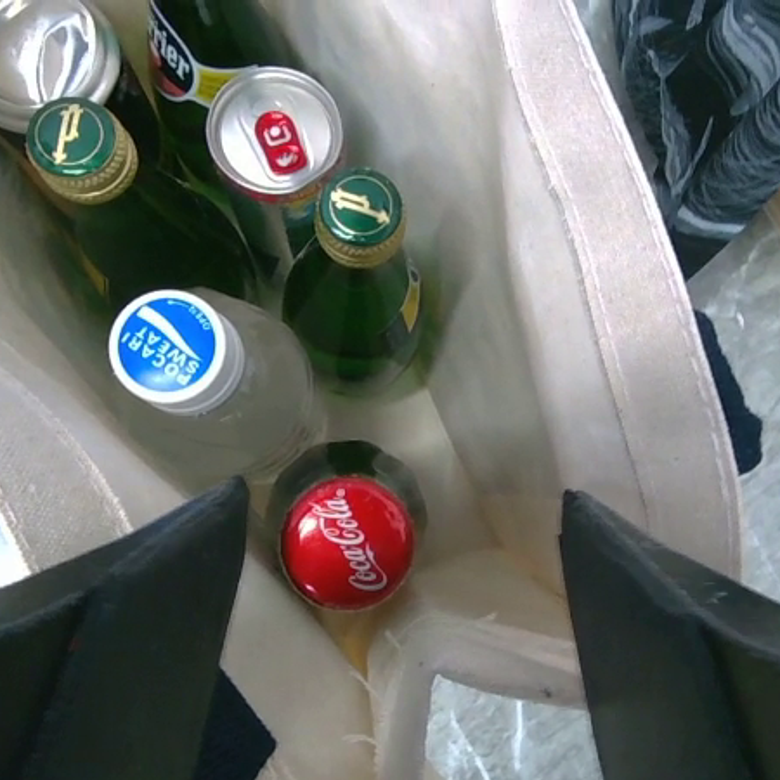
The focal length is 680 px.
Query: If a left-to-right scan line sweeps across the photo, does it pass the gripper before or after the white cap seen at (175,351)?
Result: After
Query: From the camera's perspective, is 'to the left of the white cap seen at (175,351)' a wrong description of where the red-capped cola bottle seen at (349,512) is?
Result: Yes
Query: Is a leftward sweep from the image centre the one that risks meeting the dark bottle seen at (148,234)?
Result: Yes
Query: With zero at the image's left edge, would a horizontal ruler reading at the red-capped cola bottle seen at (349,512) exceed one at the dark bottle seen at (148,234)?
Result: Yes
